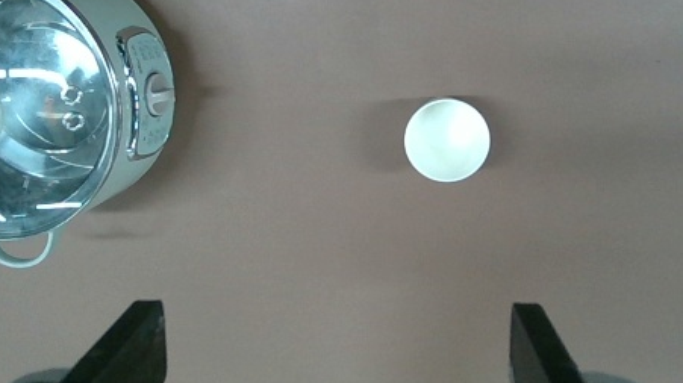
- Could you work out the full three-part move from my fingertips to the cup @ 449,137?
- Right 78 millimeters, up 8 millimeters, forward 376 millimeters.
